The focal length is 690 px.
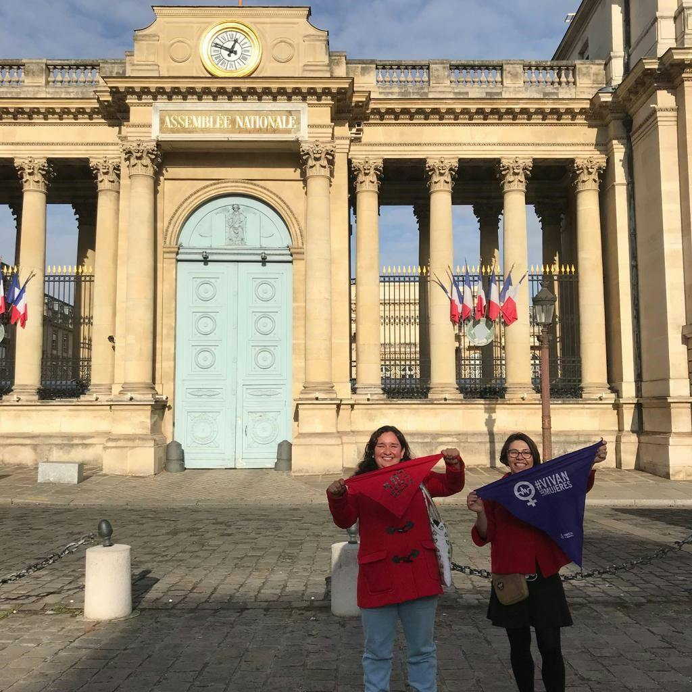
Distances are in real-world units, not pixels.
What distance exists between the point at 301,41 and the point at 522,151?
284 inches

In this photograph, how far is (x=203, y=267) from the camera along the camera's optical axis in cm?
1984

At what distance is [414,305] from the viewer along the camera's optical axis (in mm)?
21016

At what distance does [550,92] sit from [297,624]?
1873 centimetres

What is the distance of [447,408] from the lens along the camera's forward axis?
1956 cm

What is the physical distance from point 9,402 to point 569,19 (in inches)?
1012

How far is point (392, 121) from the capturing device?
20.5 m

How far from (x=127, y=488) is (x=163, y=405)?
3.53m

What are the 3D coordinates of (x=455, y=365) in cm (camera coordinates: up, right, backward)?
(-56, 319, -2012)

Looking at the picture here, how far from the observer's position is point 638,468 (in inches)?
739

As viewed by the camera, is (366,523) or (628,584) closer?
(366,523)

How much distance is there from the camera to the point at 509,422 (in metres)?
19.6

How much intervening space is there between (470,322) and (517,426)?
3267mm

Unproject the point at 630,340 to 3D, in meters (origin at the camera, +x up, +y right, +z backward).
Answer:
(0.14, 8.11, -19.64)

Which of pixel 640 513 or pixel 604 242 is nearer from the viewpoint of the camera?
pixel 640 513

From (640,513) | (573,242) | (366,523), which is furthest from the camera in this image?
(573,242)

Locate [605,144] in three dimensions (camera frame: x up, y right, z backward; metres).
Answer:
(6.02, 7.76, -20.66)

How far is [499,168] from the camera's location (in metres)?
20.9

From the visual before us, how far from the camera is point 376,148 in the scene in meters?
20.5

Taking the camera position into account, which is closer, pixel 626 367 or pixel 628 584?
pixel 628 584

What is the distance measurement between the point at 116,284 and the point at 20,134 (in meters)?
5.31

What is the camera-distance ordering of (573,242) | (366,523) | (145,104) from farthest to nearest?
1. (573,242)
2. (145,104)
3. (366,523)

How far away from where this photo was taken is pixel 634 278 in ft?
64.6
